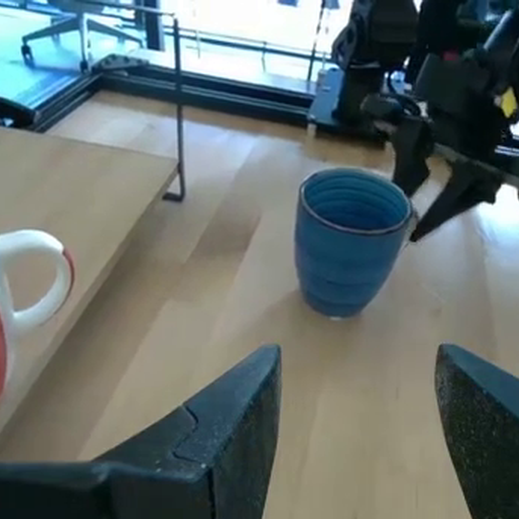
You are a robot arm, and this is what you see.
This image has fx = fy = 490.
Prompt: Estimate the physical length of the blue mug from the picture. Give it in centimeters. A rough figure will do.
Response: Somewhere around 12 centimetres.

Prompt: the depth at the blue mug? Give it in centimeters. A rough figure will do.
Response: 42 centimetres.

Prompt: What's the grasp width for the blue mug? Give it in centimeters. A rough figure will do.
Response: About 8 centimetres, judging by the image.

